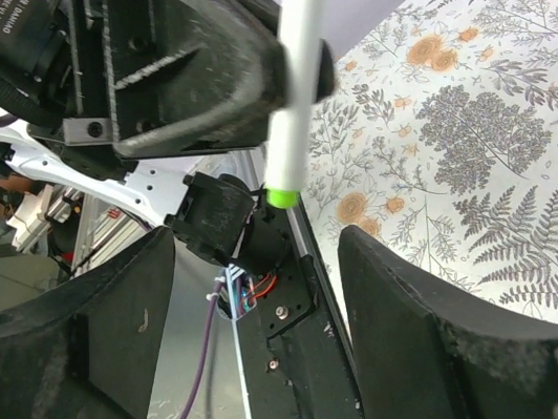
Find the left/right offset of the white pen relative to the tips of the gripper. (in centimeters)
right 0.6 cm

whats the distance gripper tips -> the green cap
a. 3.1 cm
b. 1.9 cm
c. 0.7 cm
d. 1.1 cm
a.

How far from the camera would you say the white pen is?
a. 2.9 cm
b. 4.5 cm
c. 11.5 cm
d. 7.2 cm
c.

